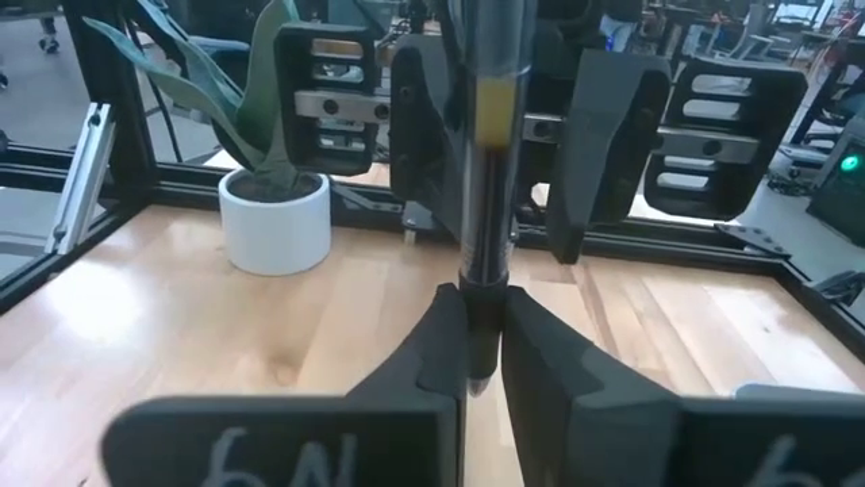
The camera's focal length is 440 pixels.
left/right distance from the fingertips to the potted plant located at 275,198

6.0 inches to the left or so.

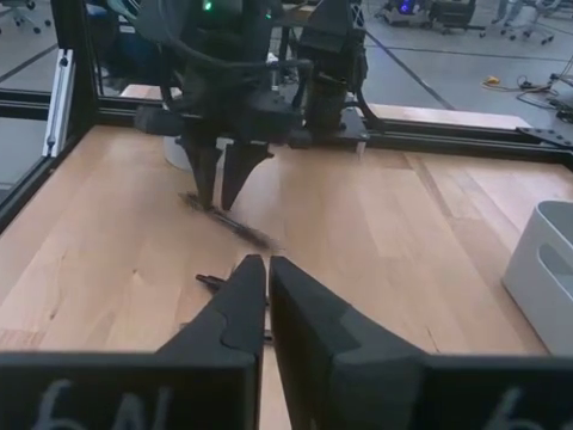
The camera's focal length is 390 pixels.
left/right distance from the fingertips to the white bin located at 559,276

9.9 inches to the right or so.

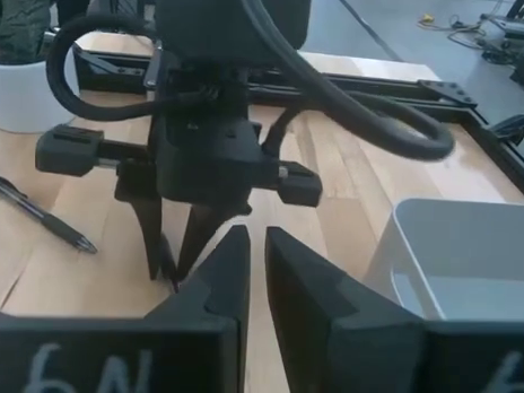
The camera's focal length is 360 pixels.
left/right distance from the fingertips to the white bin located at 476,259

7.8 inches to the right or so.

